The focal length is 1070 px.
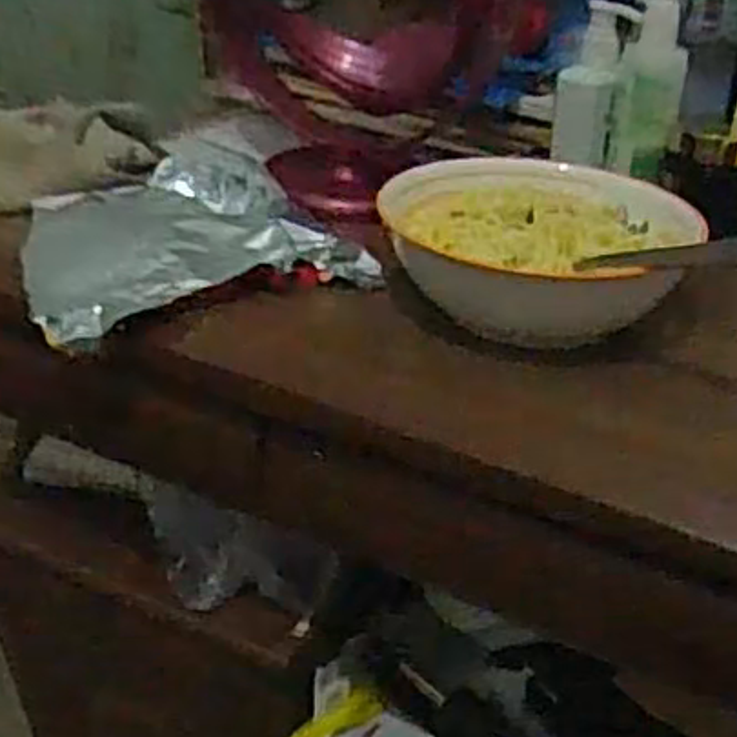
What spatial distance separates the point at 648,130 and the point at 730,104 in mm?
68

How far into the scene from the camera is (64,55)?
4.309ft

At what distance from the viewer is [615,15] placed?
74.4cm

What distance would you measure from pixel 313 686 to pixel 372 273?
11.06 inches

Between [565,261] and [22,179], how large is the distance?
34.5 centimetres

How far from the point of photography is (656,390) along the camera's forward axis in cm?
56.8

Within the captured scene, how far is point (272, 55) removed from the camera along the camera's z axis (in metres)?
0.810

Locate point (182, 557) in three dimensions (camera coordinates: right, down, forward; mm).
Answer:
(-120, 127, 715)

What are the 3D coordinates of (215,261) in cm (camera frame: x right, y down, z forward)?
(-8.5, -5.8, 65.7)

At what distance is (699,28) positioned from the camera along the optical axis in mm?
756

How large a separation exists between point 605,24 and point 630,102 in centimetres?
5.4

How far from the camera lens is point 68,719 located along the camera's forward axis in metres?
0.923

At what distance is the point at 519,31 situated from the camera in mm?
883

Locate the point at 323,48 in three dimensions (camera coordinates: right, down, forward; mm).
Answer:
(-26, -214, 791)

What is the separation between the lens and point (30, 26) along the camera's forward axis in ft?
4.370

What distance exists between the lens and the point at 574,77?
0.752 m
